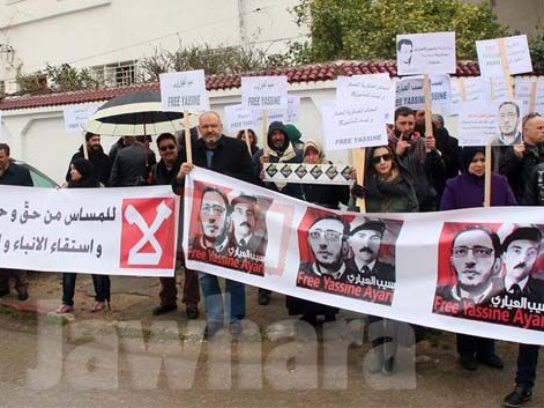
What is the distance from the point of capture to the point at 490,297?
4939mm

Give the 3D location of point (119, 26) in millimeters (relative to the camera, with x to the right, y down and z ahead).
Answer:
(-4632, -5407, 22346)

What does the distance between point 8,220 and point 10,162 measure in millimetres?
1208

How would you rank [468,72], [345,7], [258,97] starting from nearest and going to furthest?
[258,97] → [468,72] → [345,7]

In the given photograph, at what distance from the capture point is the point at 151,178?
330 inches

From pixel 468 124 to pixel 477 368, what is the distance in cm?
180

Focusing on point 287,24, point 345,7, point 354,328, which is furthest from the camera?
point 287,24

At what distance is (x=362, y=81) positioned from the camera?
5.55m

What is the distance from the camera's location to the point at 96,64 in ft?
75.7

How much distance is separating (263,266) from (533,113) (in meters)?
2.72

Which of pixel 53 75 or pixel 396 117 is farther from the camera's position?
pixel 53 75

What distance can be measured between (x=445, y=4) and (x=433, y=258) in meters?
10.7

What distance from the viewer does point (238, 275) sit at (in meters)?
6.10

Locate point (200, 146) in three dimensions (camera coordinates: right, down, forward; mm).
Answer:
(-636, -512, 6559)

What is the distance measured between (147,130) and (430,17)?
7.59 meters

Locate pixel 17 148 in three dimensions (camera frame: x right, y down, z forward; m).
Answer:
(-6.16, -1.35, 17.72)

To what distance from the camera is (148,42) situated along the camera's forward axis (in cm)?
2157

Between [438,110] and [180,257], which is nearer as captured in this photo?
[180,257]

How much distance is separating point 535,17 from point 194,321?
16613 millimetres

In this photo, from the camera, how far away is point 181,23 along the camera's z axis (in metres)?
20.7

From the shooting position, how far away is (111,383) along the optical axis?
5409 millimetres

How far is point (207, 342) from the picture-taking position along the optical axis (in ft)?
20.8

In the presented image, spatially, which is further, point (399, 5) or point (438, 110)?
point (399, 5)
